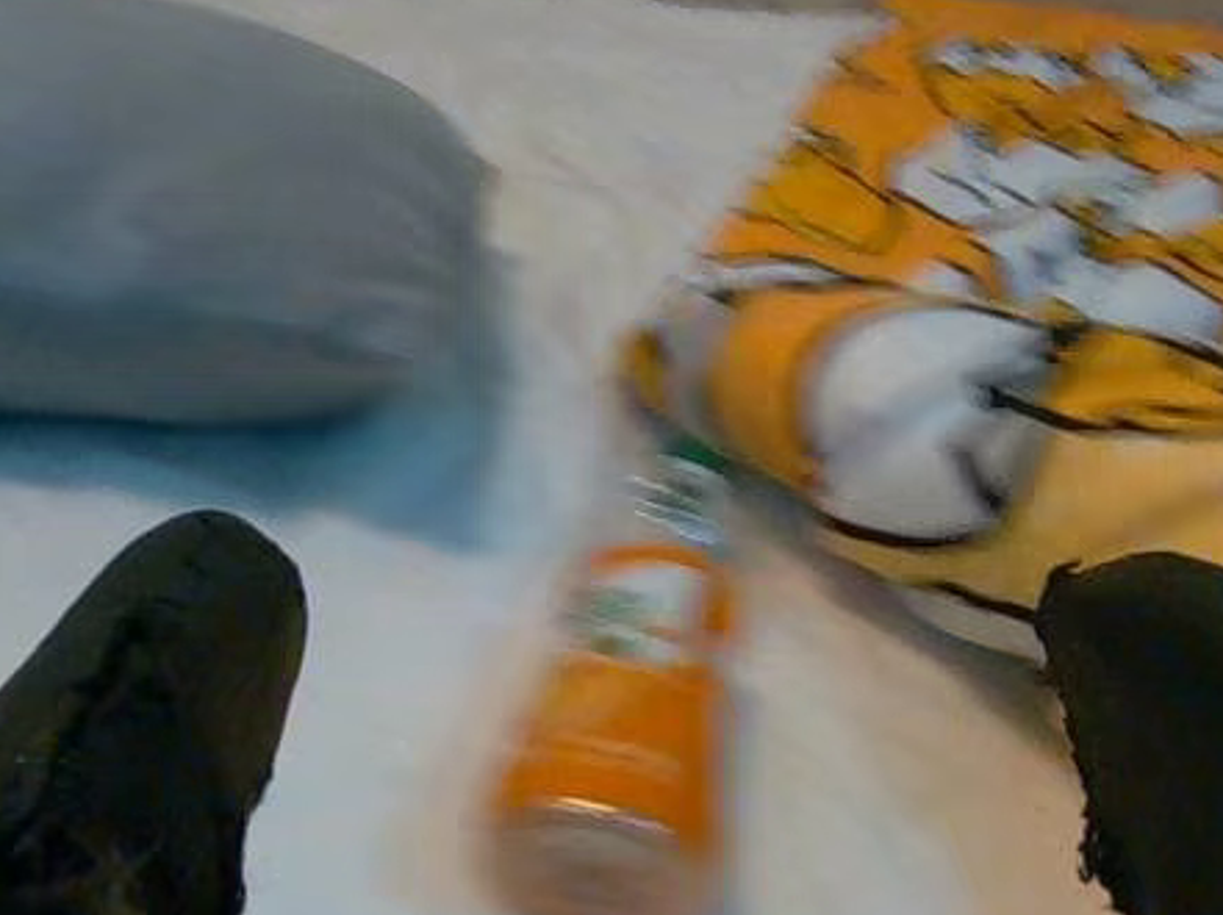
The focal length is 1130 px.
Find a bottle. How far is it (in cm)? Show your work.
Pixel: (619, 716)
Opposite edges: (534, 696), (728, 707)
Apparent span = √((728 - 534)² + (707 - 696)²) = 194 px
Actual span ≈ 5.1 cm
Depth = focal length · actual span / apparent span = 1130 · 5.1 / 194 = 29.7 cm
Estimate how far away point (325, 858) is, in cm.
29.8
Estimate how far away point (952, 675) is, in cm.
35.5
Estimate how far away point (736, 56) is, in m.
0.89
